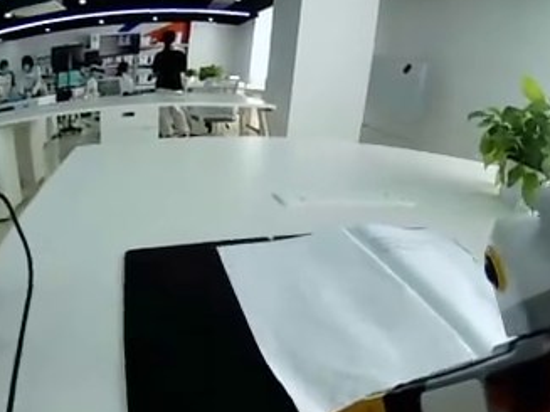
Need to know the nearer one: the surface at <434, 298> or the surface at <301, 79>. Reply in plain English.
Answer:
The surface at <434, 298> is closer to the camera.
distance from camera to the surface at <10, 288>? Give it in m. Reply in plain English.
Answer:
It's 0.308 m away.
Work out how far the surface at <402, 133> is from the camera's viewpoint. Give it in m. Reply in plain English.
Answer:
3.453 m or so.
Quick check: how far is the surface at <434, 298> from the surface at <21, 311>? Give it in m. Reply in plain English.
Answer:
About 0.437 m.
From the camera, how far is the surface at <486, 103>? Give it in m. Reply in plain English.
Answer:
Looks like 2.519 m.
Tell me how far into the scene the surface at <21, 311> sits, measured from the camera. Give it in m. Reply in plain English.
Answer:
Approximately 0.277 m.
